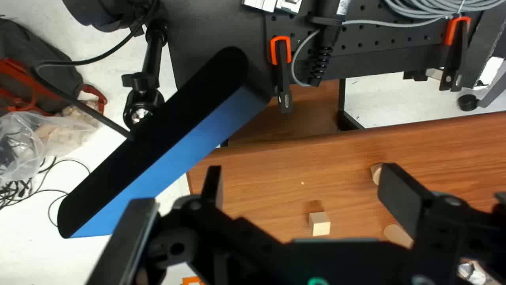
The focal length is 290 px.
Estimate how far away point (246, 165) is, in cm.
48.3
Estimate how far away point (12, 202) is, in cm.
130.8
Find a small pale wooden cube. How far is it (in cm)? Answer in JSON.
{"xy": [318, 218], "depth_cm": 53.0}
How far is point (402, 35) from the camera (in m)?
0.43
